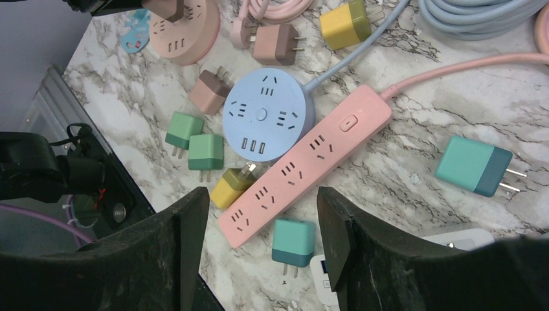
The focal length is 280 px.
What's the approach distance from the fingertips to the teal plug?

3.9 cm.

What's the approach distance from the fingertips to the long pink power strip?

10.0 cm.

What's the approach distance from the fingertips to the round blue socket?

15.8 cm.

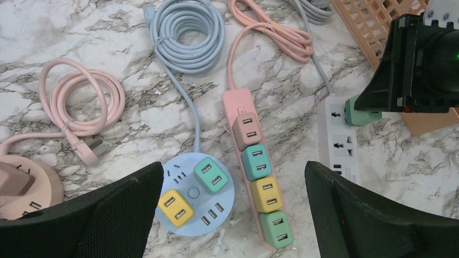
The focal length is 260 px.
What's the approach distance from the fingertips to the white strip near [338, 141]?

15.8 cm.

What's the approach distance from the fingertips to the pink power strip near [237, 99]?

20.2 cm.

What's the approach distance from the fingertips to the round pink hub near [48, 182]?

7.3 cm.

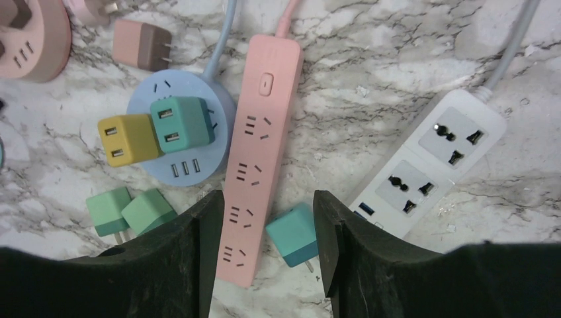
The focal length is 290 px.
What's the approach distance from the fingertips to the white power strip near [430, 165]?

5.1 cm.

What's the approach distance from the fingertips to the pink power strip near [255, 152]?

8.4 cm.

